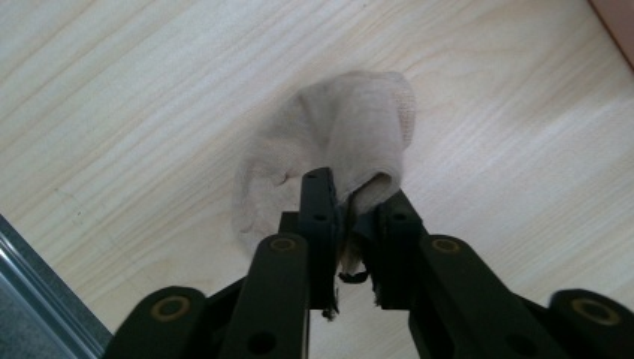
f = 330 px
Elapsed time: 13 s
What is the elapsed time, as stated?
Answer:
13 seconds
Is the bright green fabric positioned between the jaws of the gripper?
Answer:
The fabric is beige, not green.
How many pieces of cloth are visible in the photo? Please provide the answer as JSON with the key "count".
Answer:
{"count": 1}
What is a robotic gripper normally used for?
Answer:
It is normally used for grasping and moving objects.
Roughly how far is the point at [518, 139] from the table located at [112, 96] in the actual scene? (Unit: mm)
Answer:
around 194 mm
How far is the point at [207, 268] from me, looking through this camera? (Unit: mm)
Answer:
around 164 mm
